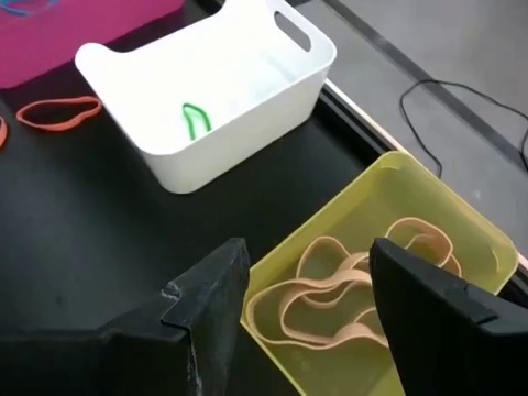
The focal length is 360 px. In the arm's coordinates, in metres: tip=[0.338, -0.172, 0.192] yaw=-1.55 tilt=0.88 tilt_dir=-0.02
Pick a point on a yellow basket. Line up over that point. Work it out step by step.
Yellow basket: pixel (459, 224)
Going straight down, the gripper lands at: (282, 340)
Offset right in the picture ≈ 0.140 m
Offset up in the picture ≈ 0.083 m
Picture right, in the arm's axes = (cos(yaw), sin(yaw)) = (cos(-1.55), sin(-1.55)) = (0.021, -1.000)
Picture up, in the arm's axes = (-sin(yaw), cos(yaw)) = (1.000, 0.021)
Move = offset right · picture right + offset up · picture up = 0.140 · (0.021, -1.000) + 0.083 · (1.000, 0.021) = (0.086, -0.138) m
New position = tip + move = (0.338, -0.172) + (0.086, -0.138) = (0.424, -0.310) m
Length of the move = √(0.086² + (-0.138)²) = 0.163 m
Lined up before moving (within 0.02 m)? 0.163 ≥ 0.02, so no
